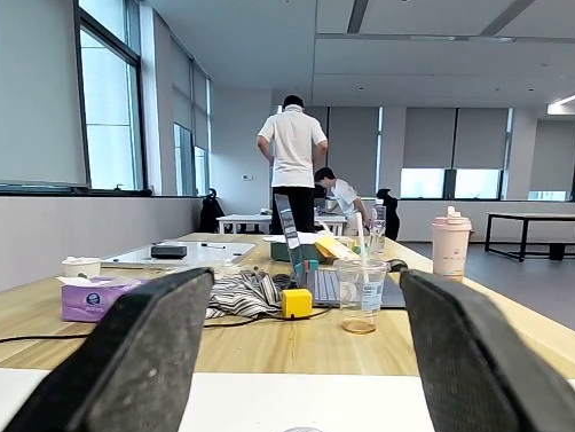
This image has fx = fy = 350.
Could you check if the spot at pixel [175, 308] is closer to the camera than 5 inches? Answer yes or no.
Yes
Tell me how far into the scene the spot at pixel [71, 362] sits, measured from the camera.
About 2.3 inches from the camera.
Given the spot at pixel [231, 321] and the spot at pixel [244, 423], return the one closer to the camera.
The spot at pixel [244, 423] is the nearer one.
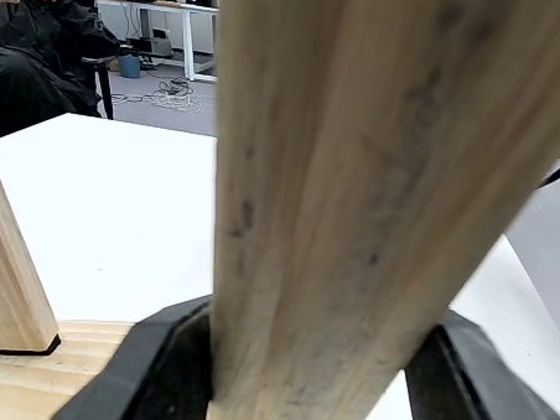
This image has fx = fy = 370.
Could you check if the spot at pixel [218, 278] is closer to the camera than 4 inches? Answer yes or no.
Yes
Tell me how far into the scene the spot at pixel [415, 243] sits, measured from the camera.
About 2.2 inches from the camera.
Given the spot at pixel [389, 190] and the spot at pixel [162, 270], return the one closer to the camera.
The spot at pixel [389, 190] is the nearer one.
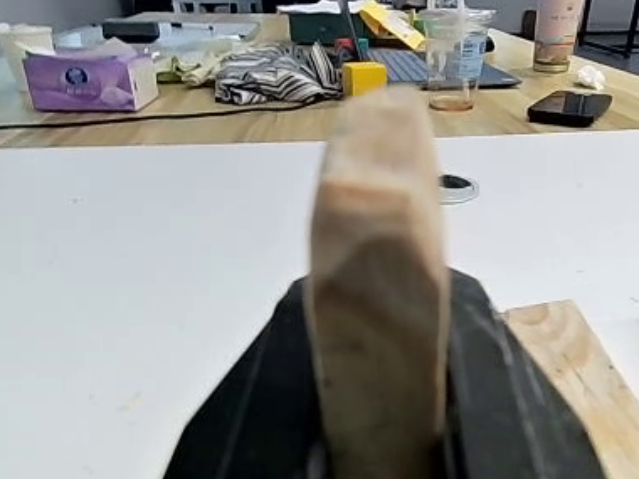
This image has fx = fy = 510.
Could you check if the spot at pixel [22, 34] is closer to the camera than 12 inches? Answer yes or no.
No
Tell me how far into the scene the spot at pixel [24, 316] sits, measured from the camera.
About 9.2 inches from the camera.
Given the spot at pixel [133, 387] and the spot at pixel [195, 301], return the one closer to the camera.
The spot at pixel [133, 387] is the nearer one.
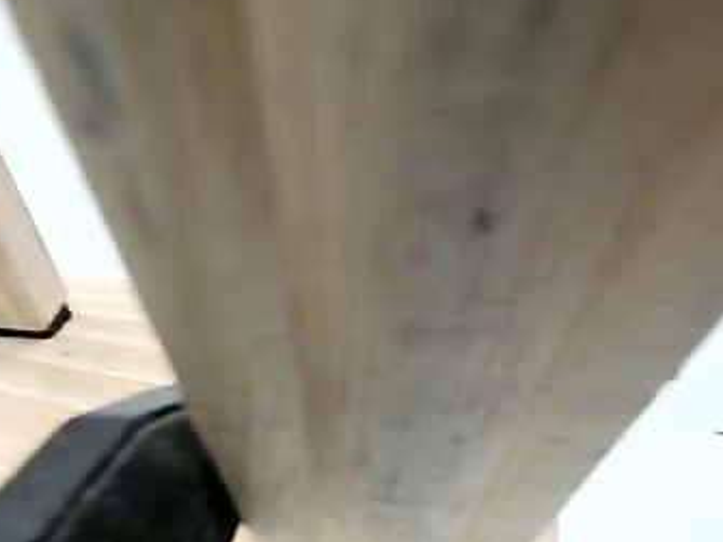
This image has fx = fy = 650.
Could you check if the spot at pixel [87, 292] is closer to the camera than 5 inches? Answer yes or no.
No
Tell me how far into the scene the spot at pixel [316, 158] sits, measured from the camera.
About 1.7 inches from the camera.
